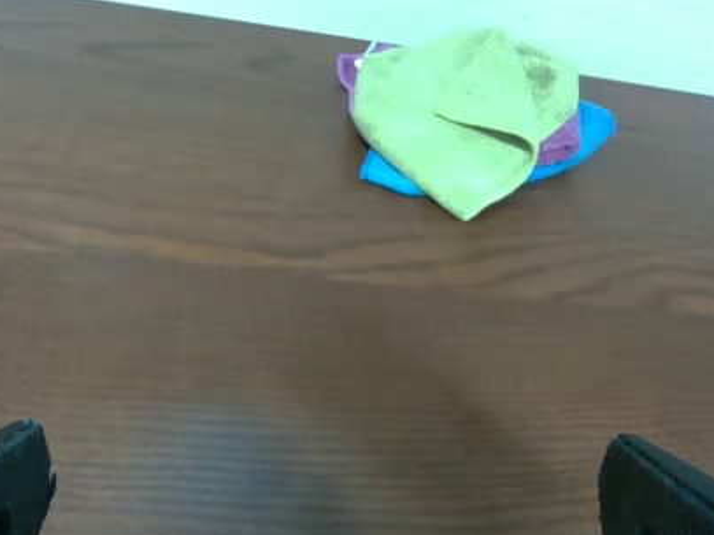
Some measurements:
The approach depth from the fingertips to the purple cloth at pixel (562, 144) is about 342 mm.
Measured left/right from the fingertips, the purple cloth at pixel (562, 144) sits 173 mm to the right.
